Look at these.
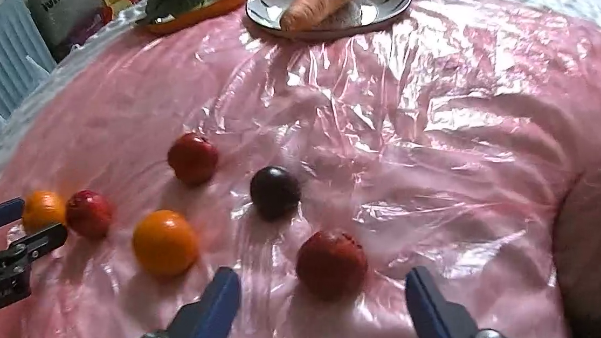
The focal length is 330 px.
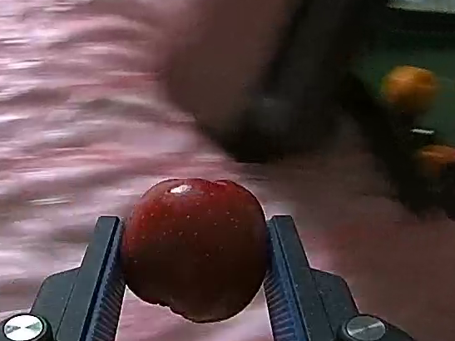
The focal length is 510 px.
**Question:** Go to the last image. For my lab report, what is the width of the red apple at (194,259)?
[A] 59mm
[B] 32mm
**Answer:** [B]

